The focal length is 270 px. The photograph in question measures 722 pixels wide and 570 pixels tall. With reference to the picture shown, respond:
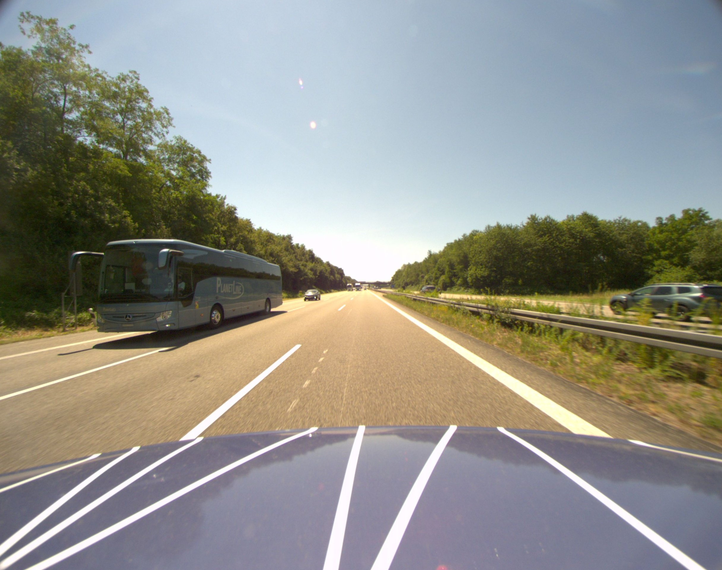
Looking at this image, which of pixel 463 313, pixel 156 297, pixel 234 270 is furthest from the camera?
pixel 234 270

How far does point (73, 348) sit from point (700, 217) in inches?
3273

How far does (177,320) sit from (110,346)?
2344mm

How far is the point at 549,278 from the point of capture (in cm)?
5858

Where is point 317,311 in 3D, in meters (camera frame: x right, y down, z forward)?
(-3.30, 1.99, 20.24)

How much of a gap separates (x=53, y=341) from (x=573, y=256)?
73181 millimetres

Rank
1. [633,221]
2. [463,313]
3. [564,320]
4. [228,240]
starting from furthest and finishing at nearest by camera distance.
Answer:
[633,221], [228,240], [463,313], [564,320]

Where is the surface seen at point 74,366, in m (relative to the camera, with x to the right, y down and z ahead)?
(-6.97, 1.99, 6.54)

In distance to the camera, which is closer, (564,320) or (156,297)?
(564,320)

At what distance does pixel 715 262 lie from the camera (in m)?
43.1

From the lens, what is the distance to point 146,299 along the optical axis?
28.6 feet

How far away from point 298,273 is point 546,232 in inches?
2301

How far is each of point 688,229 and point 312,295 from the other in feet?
231

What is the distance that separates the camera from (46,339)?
10682 millimetres

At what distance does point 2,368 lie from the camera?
658 centimetres

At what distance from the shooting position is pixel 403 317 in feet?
46.7

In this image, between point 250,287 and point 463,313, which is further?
point 250,287

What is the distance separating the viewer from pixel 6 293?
13.2 metres

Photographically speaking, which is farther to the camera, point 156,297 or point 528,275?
point 528,275

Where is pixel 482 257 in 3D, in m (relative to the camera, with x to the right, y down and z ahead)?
(27.95, -6.38, 62.22)

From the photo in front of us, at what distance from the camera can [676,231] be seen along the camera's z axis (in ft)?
165

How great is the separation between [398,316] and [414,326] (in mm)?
3833

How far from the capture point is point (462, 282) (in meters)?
74.1
